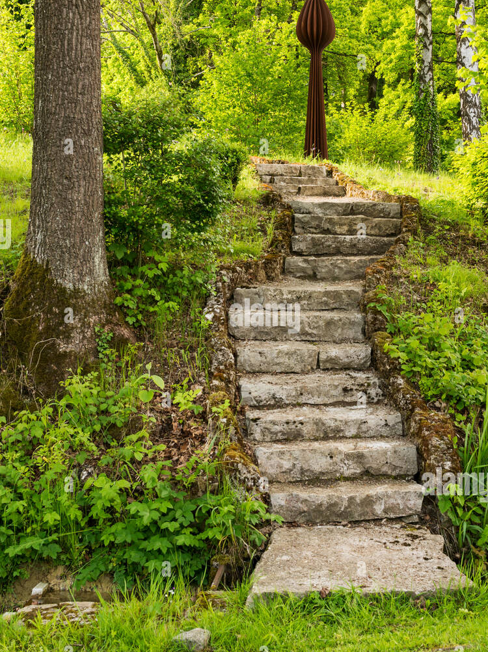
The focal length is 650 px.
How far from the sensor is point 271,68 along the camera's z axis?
15.1 meters

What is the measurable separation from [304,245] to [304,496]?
3973 millimetres

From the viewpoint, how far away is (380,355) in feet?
20.0

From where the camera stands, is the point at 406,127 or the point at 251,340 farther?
the point at 406,127

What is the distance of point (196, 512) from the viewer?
4455 millimetres

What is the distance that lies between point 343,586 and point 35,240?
3663 mm

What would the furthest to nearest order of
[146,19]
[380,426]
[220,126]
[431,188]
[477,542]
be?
[146,19] > [220,126] > [431,188] > [380,426] > [477,542]

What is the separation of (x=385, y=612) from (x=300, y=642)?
22.9 inches

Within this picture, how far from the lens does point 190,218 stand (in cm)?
640

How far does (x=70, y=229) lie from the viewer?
542 cm

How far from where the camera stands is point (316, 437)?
546 cm

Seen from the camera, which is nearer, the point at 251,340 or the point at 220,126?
the point at 251,340

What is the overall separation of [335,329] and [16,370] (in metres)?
3.07

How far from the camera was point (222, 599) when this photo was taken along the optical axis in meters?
3.96

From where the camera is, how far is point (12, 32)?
11481 millimetres

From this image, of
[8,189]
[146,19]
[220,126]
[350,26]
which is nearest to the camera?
[8,189]

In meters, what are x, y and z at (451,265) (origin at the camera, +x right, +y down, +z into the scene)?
(2.36, -0.69, 7.37)

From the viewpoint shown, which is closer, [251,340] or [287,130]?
[251,340]

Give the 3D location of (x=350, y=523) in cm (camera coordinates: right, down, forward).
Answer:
(80, 150, 485)

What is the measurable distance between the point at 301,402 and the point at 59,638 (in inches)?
114

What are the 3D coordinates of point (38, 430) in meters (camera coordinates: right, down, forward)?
(-1.51, 0.77, 4.80)

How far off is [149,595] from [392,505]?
6.47ft

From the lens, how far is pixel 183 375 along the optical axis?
5.70 m
